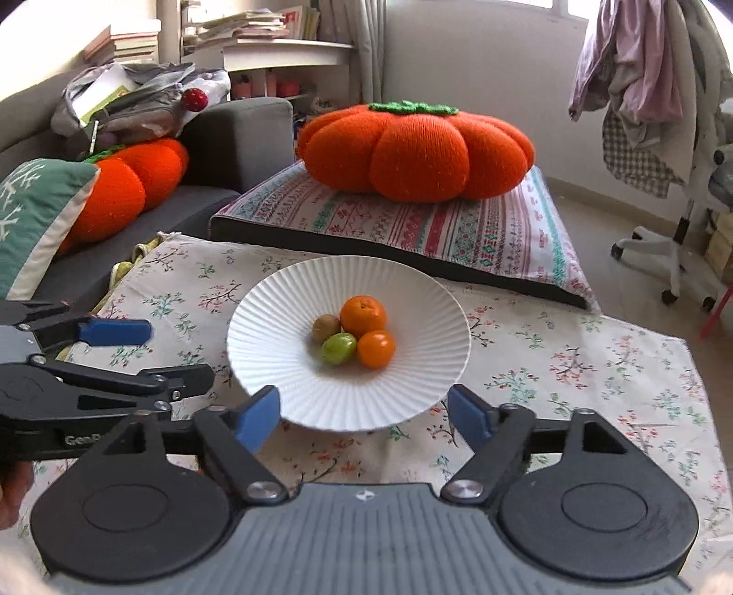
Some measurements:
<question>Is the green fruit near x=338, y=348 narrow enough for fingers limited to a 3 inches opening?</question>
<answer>Yes</answer>
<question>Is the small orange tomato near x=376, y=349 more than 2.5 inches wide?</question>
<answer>No</answer>
